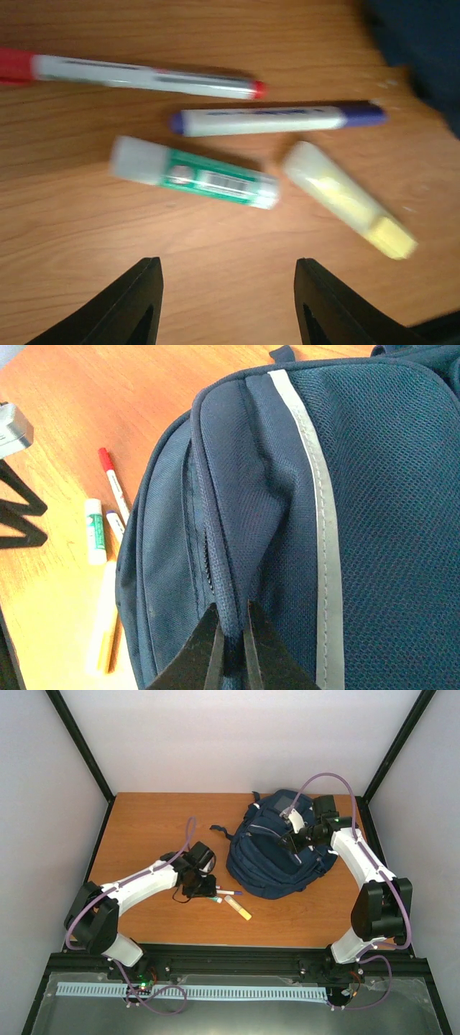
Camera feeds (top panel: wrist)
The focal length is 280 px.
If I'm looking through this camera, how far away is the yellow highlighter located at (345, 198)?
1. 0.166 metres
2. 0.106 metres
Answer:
1.
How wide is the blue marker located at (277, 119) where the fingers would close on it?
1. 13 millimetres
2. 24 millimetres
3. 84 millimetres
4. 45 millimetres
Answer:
1.
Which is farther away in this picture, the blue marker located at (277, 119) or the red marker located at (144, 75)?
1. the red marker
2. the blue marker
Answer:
2.
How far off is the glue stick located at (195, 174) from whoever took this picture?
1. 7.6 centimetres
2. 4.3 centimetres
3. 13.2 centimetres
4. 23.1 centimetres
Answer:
3.
